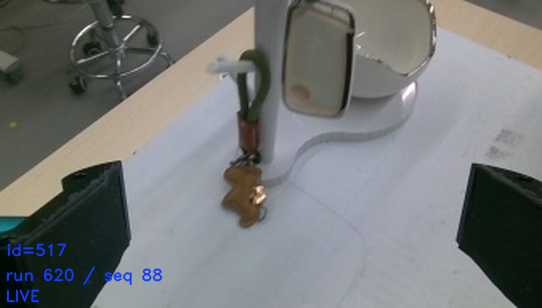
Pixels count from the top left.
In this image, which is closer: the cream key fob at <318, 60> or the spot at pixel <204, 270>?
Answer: The cream key fob at <318, 60>, it seems.
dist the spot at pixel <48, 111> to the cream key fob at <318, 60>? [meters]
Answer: My estimate is 1.260 m.
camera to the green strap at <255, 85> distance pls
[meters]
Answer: 0.245 m, roughly.
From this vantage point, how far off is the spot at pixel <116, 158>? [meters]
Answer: The camera is 0.371 m from the spot at pixel <116, 158>.
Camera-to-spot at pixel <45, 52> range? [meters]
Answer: Somewhere near 1.334 m.
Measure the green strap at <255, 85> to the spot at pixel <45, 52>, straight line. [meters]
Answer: I get 1.446 m.
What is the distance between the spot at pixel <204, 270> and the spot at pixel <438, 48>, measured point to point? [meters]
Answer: I'd say 0.398 m.
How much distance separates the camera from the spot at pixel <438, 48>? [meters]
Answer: Roughly 0.459 m.
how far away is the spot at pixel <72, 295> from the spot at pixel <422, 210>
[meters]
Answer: Roughly 0.320 m in a straight line.
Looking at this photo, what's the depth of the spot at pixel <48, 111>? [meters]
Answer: Its depth is about 1.168 m.
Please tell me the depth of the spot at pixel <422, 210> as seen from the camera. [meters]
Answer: I'd estimate 0.329 m.
